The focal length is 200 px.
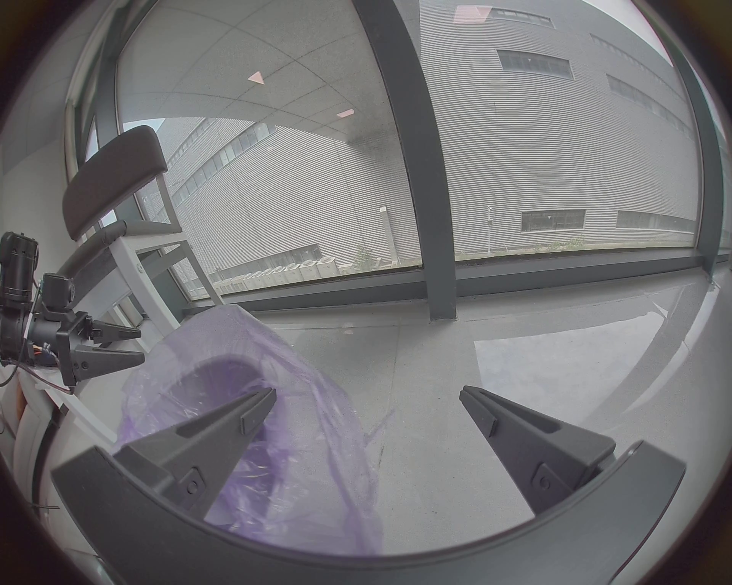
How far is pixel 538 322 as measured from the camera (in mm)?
344

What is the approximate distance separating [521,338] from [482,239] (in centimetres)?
26.9

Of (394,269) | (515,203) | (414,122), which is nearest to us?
(414,122)

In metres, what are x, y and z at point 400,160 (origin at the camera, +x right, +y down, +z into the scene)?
(0.085, -0.311, 0.411)

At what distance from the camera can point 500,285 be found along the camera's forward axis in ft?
1.459

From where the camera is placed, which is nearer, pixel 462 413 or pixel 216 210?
pixel 462 413

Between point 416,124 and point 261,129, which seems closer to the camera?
point 416,124

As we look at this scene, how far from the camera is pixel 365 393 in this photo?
1.160 feet

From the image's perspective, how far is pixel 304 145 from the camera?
0.432 m

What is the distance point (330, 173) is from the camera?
466 mm

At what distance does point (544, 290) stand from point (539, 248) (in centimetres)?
11.8

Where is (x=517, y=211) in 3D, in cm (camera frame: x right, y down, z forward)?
(38.1, -20.4, 39.5)

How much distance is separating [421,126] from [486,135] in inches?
9.04

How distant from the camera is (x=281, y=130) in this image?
41.3cm

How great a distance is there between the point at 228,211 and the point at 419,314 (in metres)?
0.731

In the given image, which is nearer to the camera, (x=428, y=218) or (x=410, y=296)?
(x=428, y=218)

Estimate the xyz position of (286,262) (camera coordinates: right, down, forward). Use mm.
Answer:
(-277, -107, 674)

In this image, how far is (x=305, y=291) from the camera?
0.646 metres

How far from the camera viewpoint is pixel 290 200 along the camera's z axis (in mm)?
534

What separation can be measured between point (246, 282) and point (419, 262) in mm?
707

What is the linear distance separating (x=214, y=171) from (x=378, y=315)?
2.415ft

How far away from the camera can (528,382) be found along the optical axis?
26.2 cm

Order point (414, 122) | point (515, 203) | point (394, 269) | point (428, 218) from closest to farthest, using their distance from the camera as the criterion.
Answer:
point (414, 122) → point (428, 218) → point (515, 203) → point (394, 269)
